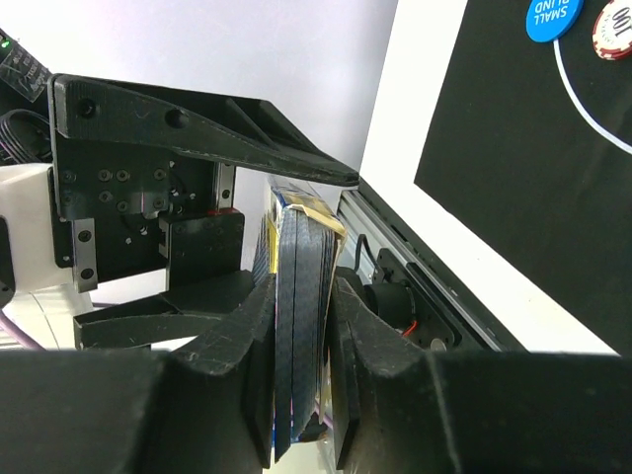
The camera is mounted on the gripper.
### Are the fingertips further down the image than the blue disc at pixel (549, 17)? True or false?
True.

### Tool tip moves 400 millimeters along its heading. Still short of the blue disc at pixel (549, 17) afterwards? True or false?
False.

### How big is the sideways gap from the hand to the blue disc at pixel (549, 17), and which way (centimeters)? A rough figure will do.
Roughly 20 centimeters right for the blue disc at pixel (549, 17).

